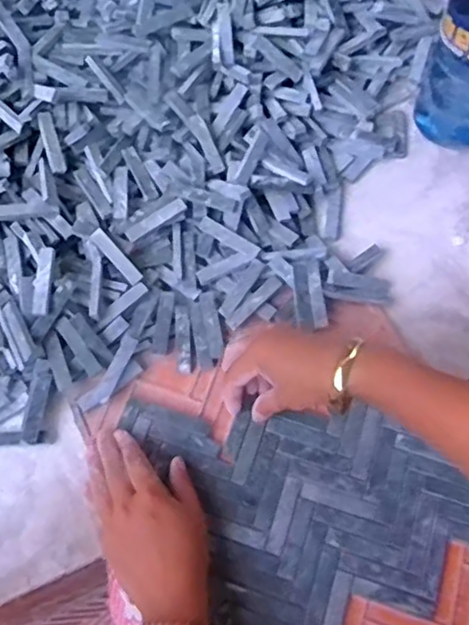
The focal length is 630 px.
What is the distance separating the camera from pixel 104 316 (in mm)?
582

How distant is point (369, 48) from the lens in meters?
0.694

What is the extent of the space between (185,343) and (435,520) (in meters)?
0.261

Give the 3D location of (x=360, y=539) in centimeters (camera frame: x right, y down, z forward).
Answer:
(10.1, 18.3, 50.7)

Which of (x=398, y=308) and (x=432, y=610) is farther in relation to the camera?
(x=398, y=308)

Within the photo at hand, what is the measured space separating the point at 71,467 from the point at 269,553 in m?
0.190

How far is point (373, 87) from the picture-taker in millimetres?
686

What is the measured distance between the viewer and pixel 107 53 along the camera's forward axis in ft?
2.211

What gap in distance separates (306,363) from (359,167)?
273 millimetres

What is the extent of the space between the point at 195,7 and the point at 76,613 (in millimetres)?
665

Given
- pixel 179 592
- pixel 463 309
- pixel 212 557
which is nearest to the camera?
pixel 179 592

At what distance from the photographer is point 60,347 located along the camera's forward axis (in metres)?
0.575

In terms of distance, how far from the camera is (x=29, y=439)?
0.553m

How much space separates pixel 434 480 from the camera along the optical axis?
52.0 centimetres

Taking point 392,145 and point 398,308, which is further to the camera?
point 392,145

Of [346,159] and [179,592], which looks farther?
[346,159]

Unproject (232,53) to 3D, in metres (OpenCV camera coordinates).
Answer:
(-0.002, -0.267, 0.652)

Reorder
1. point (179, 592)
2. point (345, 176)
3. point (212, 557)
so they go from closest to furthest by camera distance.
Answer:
point (179, 592) → point (212, 557) → point (345, 176)

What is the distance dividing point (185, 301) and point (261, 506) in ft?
0.663

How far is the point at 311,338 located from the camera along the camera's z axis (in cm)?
50.9

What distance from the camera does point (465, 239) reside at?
2.055ft

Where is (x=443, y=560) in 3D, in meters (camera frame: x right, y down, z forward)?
(0.166, 0.197, 0.499)

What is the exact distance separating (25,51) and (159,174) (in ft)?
0.678
